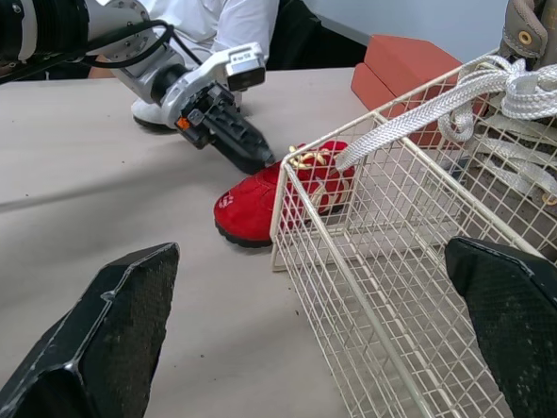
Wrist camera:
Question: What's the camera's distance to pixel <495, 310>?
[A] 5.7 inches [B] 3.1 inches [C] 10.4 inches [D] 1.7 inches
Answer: [B] 3.1 inches

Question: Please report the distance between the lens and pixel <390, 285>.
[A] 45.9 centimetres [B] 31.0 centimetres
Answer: [B] 31.0 centimetres

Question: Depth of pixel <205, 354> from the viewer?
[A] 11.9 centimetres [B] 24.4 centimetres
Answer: [B] 24.4 centimetres

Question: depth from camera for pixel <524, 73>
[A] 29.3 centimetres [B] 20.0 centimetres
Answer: [B] 20.0 centimetres

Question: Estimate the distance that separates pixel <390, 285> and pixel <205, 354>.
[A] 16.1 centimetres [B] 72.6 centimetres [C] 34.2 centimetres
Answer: [A] 16.1 centimetres

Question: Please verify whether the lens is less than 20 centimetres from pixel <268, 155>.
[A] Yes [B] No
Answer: [B] No

